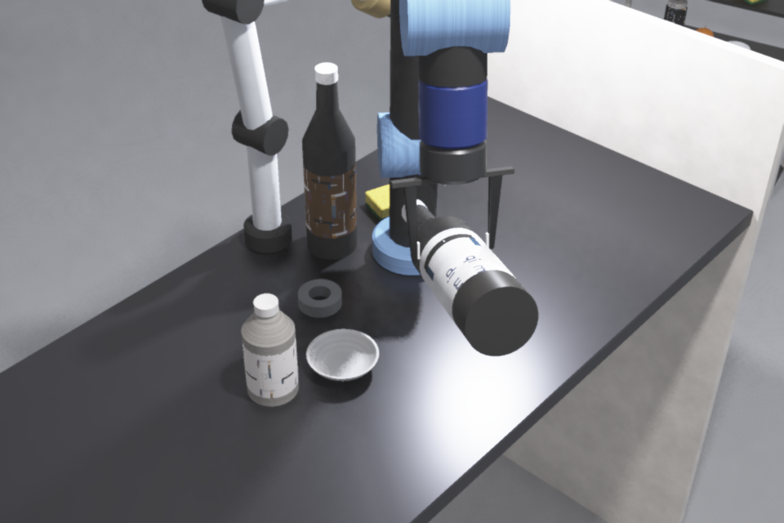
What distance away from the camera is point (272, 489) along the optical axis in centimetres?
132.2

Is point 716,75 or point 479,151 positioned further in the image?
point 716,75

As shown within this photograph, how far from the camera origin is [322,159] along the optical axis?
5.109 feet

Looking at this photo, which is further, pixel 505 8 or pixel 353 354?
pixel 353 354

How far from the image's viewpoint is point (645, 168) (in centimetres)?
186.6

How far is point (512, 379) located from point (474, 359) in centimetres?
6.2

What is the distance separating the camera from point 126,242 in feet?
10.385

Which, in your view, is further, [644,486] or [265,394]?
[644,486]

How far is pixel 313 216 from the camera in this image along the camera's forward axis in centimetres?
162.8

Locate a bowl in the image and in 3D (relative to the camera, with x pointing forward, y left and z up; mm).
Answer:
(342, 355), at (1498, 67, -126)

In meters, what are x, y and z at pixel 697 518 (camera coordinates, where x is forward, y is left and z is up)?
(2.410, -0.661, -0.557)

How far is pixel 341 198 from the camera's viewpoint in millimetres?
1604

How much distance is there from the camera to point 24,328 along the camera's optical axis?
287.4cm

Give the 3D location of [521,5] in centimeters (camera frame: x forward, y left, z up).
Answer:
(189.8, -22.1, 43.7)

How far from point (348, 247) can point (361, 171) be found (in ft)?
0.751

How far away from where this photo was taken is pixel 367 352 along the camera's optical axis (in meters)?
1.494

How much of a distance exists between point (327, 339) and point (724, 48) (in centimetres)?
74.5

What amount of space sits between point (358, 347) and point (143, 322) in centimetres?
30.7
